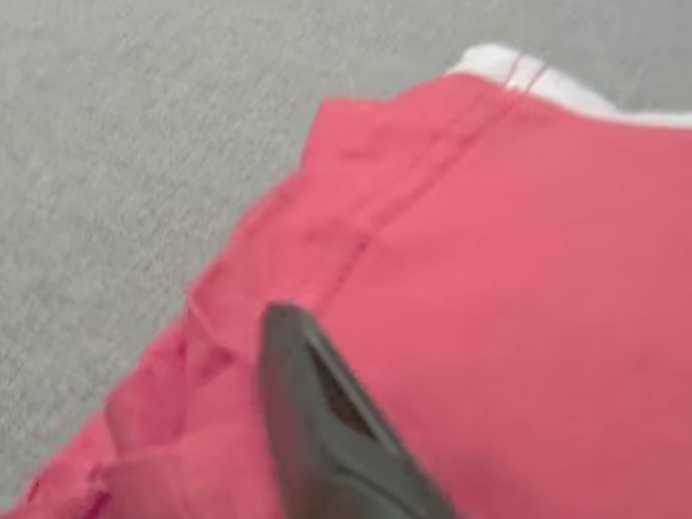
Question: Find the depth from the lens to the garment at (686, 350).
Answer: 4.8 inches

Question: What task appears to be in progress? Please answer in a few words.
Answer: Handling a piece of cloth, possibly to fold it.

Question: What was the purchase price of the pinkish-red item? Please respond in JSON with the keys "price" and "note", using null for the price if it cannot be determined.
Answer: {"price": null, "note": "The purchase price cannot be determined from the photo."}

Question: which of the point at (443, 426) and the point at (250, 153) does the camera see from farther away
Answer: the point at (250, 153)

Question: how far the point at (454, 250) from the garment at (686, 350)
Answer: 1.3 inches

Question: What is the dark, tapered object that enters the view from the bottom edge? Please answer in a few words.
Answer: A gripper finger.

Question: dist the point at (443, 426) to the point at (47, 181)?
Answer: 5.2 inches

